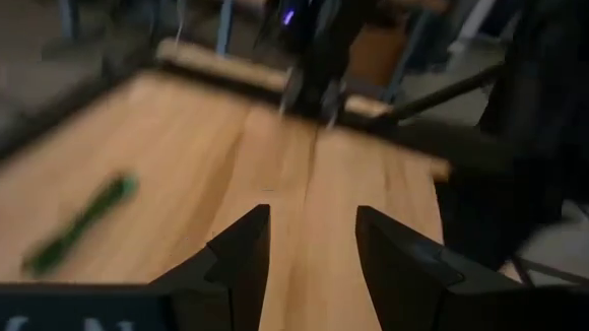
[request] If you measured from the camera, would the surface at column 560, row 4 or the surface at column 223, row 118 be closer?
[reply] the surface at column 560, row 4
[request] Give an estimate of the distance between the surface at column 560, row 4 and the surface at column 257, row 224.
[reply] 22.9 centimetres
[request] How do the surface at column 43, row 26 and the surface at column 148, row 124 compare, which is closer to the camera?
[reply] the surface at column 148, row 124
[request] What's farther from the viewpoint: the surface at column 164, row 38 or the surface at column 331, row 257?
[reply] the surface at column 164, row 38
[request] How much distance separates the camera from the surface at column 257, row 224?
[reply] 8.7 centimetres
